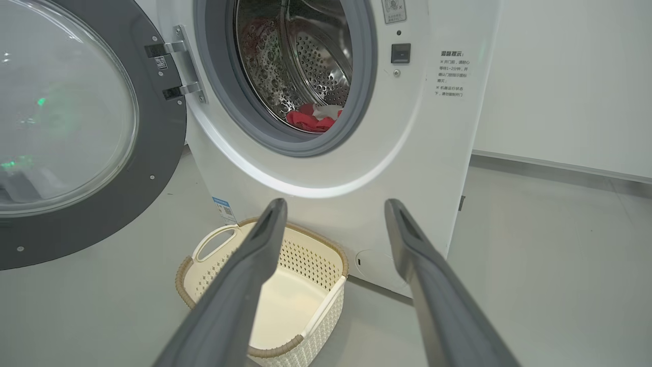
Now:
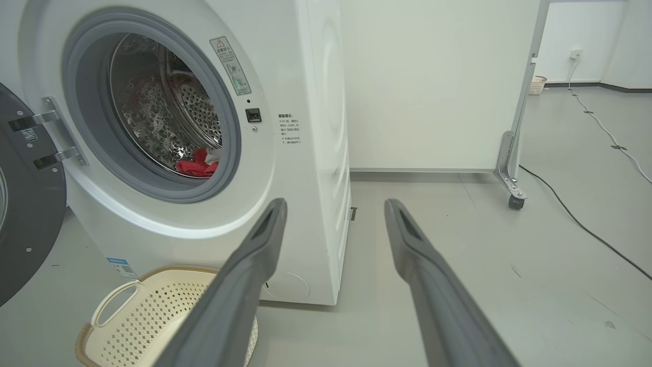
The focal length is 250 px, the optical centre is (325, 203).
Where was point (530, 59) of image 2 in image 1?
out of view
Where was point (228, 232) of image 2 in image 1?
[331, 196]
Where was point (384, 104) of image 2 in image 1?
[535, 70]
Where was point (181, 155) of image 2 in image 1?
[288, 108]
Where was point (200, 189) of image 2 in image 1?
[311, 144]
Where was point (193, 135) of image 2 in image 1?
[301, 89]
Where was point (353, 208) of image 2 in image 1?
[463, 196]
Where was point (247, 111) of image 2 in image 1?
[394, 47]
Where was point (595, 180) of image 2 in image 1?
out of view
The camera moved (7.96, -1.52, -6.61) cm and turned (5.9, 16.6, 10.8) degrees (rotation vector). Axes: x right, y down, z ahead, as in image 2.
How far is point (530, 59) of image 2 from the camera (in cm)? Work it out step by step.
Match in image 1: out of view, so can't triangulate
Depth by eye ≈ 74.7 cm
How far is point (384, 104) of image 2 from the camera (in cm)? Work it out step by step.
Match in image 1: (535, 70)
Lens distortion: too large to triangulate
Depth by eye ≈ 89.9 cm
